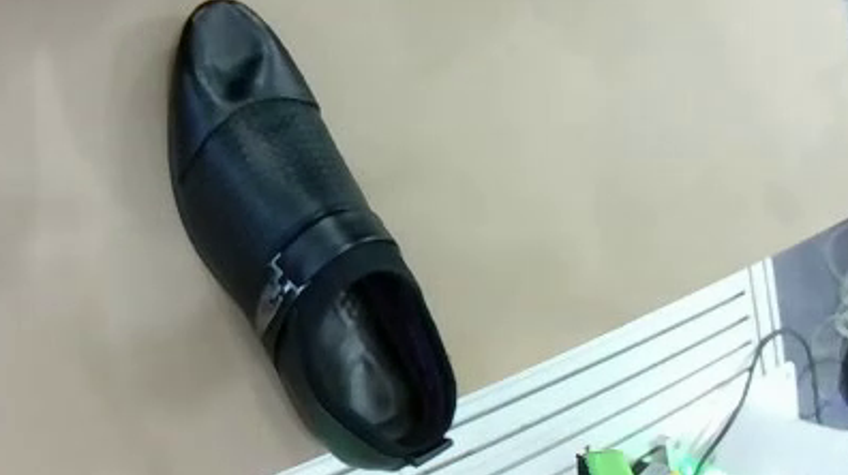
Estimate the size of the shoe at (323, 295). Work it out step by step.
True span ≈ 27.9 cm
Edge pixels: (180, 39), (418, 463)
Apparent span = sqrt((418 - 180)^2 + (463 - 39)^2) = 486 px
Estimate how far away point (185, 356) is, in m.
0.45
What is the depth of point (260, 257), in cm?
40.2
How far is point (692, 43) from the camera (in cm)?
65.2
